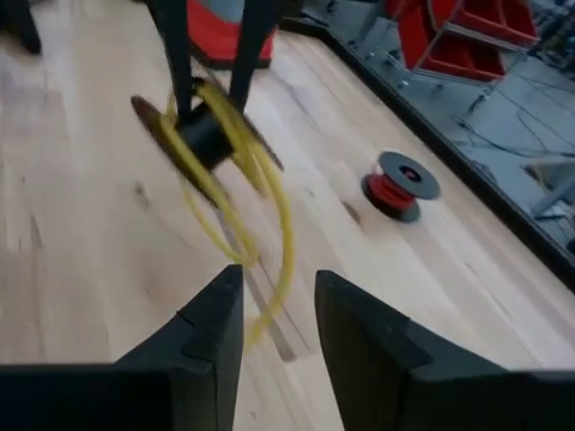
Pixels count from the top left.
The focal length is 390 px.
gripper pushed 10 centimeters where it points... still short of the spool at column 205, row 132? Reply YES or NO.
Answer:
NO
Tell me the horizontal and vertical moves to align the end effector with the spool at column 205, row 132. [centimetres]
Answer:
left 2.7 centimeters, up 3.3 centimeters
